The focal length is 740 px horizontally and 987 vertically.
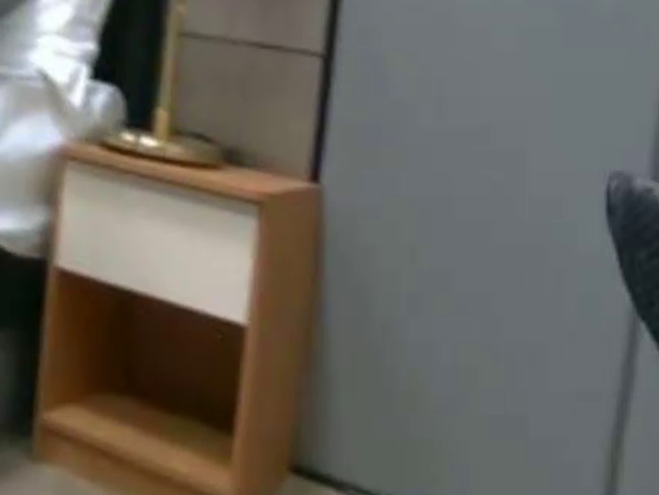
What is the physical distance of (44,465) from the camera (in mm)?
1221

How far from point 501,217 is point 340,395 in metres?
0.37

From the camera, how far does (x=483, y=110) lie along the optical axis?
124.8 cm

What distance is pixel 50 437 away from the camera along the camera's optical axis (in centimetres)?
123.4

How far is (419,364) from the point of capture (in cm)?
130.8

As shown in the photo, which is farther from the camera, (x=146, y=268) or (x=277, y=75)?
(x=277, y=75)

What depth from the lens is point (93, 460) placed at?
1.22 metres

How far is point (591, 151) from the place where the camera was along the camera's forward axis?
1.20 m

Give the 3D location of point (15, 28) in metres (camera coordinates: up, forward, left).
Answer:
(0.273, 1.165, 0.521)

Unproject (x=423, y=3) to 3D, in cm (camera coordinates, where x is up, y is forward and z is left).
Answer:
(30.8, 126.5, -15.4)

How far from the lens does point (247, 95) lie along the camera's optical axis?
1.35m

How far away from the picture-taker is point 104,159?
1117 mm

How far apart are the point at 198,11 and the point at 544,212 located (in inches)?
26.33

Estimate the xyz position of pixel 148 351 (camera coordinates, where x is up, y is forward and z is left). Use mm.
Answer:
(-153, 1435, 360)

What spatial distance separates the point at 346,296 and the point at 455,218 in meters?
0.22

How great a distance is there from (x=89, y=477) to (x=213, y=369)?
0.929 ft

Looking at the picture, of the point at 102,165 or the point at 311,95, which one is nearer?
the point at 102,165

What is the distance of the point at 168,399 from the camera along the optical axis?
1407 millimetres

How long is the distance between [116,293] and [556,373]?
77.5 centimetres

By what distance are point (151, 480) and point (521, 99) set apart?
0.75 meters
